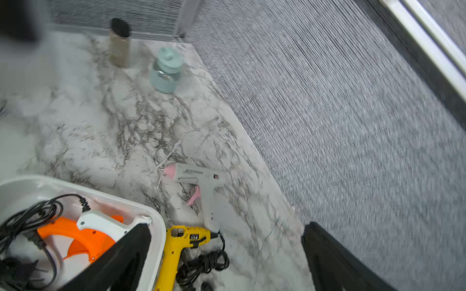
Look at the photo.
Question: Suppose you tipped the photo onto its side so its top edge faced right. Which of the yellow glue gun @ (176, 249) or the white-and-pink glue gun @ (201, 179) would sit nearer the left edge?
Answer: the yellow glue gun

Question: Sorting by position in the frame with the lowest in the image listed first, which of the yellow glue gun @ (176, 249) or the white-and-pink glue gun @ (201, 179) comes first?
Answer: the yellow glue gun

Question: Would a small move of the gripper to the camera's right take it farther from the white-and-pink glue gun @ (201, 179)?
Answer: yes

